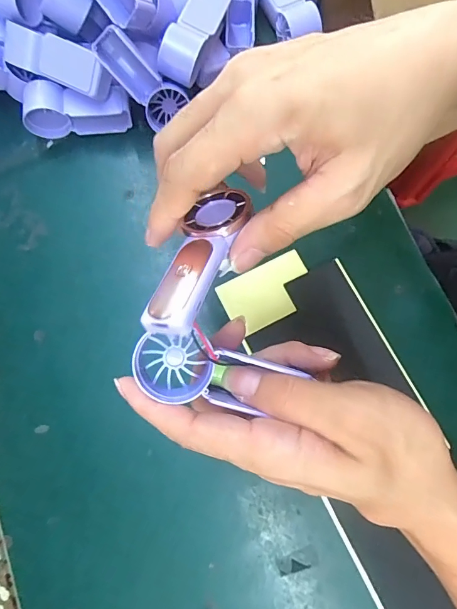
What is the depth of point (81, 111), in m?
0.35
